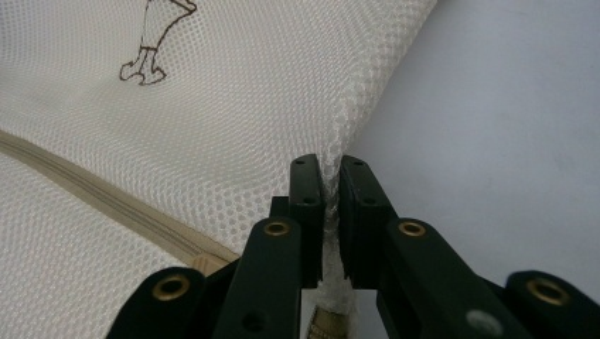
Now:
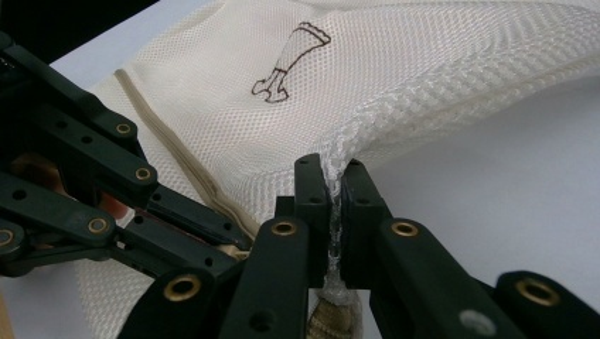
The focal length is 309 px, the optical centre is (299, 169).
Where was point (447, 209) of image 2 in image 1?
[262, 146]
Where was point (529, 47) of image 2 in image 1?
out of view
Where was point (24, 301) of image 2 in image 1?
out of view
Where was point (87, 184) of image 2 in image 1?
out of view
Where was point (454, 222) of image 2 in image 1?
[267, 156]
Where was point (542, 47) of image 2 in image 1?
out of view
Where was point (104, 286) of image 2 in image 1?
out of view
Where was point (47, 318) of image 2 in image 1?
out of view
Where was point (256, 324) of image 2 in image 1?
on the gripper
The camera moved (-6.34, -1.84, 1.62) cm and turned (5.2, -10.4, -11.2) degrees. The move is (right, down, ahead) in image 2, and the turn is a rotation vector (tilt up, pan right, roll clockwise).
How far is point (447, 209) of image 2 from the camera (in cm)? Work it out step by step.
Same point in image 1: (262, 146)
Lens distortion: small
Corrected for the turn = (262, 146) rotated by (-5.2, 10.4, 11.2) degrees = (320, 173)
Shift in x = 320 - 447 = -127 px
Pixels from centre = 320 - 299 = 21 px
Depth = (focal length × move right - pixels from centre × move ahead) / shift = (309 × (-6.34) - 21 × 1.62) / (-127) = (-1959.06 - 34.02) / (-127) = -1993.08 / (-127) = 15.7 cm
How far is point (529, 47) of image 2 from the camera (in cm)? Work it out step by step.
Same point in image 1: out of view, so can't triangulate
Depth ≈ 12.3 cm
